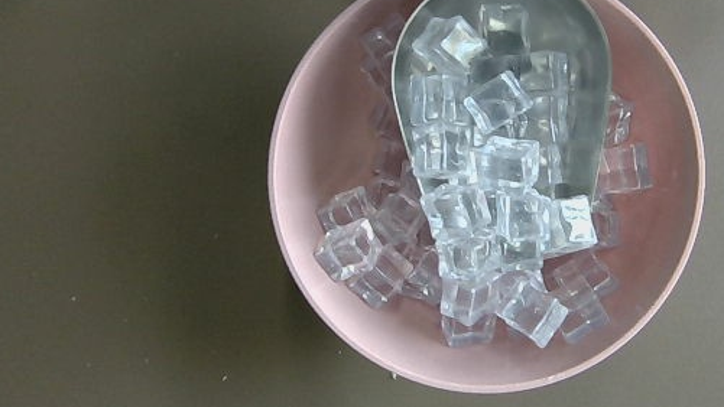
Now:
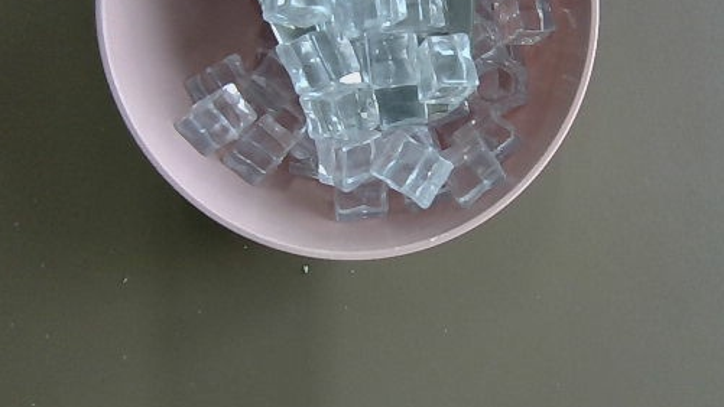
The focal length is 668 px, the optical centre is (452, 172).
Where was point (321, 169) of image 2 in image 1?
[444, 303]
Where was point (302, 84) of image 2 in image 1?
[439, 230]
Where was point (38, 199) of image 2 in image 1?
[148, 298]
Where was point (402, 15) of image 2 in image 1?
[534, 177]
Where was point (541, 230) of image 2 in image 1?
hidden
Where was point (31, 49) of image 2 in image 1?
[155, 158]
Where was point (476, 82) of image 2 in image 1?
[593, 239]
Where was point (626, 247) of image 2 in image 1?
[686, 369]
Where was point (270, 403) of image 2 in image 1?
out of view
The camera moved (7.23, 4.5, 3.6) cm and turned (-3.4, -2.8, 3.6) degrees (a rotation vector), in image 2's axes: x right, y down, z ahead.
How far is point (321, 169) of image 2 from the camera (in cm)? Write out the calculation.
Match in image 1: (444, 303)
Lens distortion: small
With the camera's turn undone = (444, 303) rotated by (3.4, 2.8, -3.6) degrees = (483, 262)
Parallax in x = 483 - 321 = 162 px
Pixels from centre = 483 - 452 = 31 px
Depth = (focal length * move right - pixels from centre * move ahead) / parallax = (668 * 7.23 - 31 * 3.6) / 162 = (4829.64 - 111.6) / 162 = 4718.04 / 162 = 29.1 cm
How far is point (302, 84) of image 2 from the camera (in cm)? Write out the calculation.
Match in image 1: (439, 230)
Lens distortion: small
With the camera's turn undone = (439, 230) rotated by (3.4, 2.8, -3.6) degrees = (474, 190)
Parallax in x = 474 - 302 = 172 px
Pixels from centre = 474 - 452 = 22 px
Depth = (focal length * move right - pixels from centre * move ahead) / parallax = (668 * 7.23 - 22 * 3.6) / 172 = (4829.64 - 79.2) / 172 = 4750.44 / 172 = 27.6 cm
